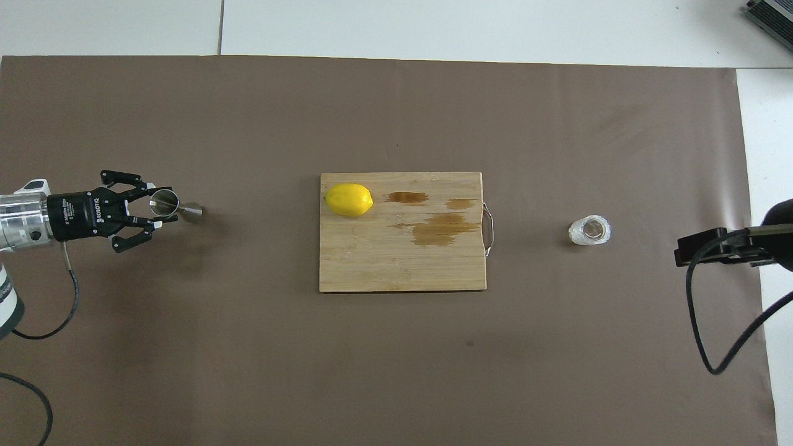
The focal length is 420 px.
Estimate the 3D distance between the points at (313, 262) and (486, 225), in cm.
36.4
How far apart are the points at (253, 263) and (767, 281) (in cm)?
105.0
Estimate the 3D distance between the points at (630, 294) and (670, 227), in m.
0.168
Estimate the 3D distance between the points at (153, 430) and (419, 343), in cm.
53.7
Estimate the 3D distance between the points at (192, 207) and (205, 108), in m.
0.215
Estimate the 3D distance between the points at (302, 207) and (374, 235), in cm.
16.6
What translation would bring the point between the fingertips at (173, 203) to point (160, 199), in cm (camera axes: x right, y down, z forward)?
-1.8, -0.6, -0.9
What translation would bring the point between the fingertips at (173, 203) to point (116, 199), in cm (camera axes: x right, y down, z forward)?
-6.7, -0.4, -5.4
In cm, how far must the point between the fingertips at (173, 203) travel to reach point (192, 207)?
11.8
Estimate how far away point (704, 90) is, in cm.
93.0
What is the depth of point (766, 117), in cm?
92.5
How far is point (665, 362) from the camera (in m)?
0.849
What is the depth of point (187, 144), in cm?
89.4
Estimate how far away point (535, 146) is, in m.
0.904
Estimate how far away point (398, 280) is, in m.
0.847
